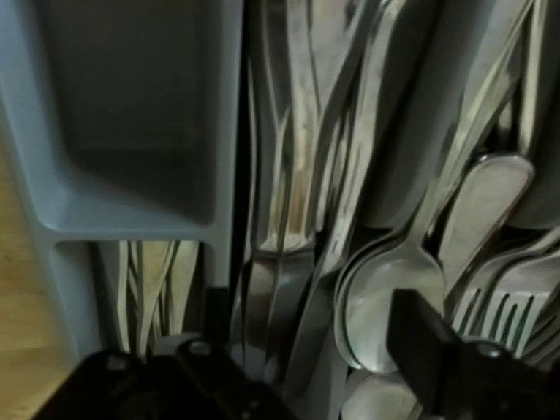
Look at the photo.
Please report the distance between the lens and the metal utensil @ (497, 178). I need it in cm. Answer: The camera is 19.5 cm from the metal utensil @ (497, 178).
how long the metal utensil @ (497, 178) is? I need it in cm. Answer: My estimate is 5.3 cm.
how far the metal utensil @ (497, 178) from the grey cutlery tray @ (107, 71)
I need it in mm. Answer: They're about 145 mm apart.
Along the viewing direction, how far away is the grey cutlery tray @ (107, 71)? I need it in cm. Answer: Close to 18.7 cm.
